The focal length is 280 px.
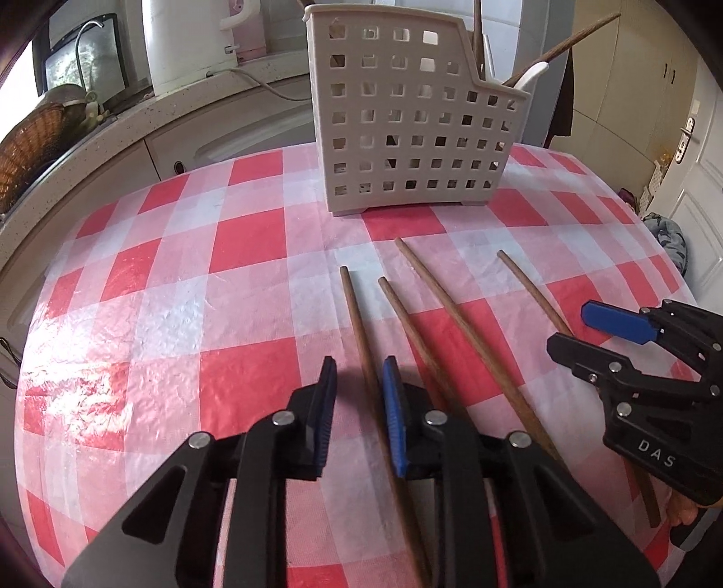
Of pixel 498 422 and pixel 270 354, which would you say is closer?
pixel 498 422

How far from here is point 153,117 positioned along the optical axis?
0.749 ft

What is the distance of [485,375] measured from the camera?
0.129 metres

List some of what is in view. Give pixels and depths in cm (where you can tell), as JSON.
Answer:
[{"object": "camouflage bag", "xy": [668, 235]}, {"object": "white kettle", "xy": [190, 40]}, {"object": "wicker basket", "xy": [27, 149]}, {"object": "kitchen counter", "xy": [135, 118]}, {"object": "white perforated utensil basket", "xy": [406, 126], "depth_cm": 14.7}, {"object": "red-and-white checked tablecloth", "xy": [253, 235], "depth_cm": 18.7}]

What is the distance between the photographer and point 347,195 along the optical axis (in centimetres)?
18.4

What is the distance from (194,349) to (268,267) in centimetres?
6.9

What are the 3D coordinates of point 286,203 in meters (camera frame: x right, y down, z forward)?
(-0.059, -0.076, 0.210)

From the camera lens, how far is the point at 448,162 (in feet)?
0.571

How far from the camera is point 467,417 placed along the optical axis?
0.115 m

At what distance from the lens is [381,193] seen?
0.189 m

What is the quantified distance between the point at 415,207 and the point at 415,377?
5.28 inches

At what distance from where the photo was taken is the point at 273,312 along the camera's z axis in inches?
5.92

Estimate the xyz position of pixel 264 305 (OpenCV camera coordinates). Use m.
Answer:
(-0.055, 0.004, 0.153)

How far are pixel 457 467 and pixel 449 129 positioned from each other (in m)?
0.182

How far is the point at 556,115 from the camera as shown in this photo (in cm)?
43.8

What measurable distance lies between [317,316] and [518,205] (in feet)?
0.686

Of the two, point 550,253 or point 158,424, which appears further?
point 550,253

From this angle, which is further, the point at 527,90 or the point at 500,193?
the point at 500,193
